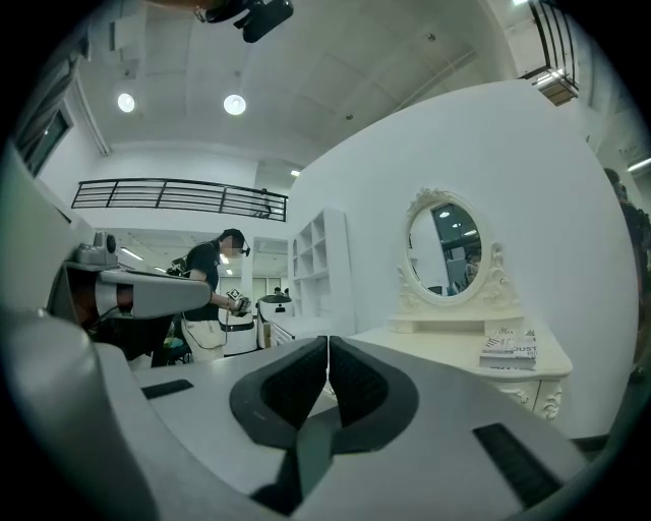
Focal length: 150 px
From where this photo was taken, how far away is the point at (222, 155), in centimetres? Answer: 325.7
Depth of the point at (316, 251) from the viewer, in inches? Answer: 63.5
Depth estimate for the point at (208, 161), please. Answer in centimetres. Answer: 304.2
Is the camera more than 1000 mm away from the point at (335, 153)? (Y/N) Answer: Y.
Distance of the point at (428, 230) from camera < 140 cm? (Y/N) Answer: Y.
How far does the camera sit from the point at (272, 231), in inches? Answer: 127.2
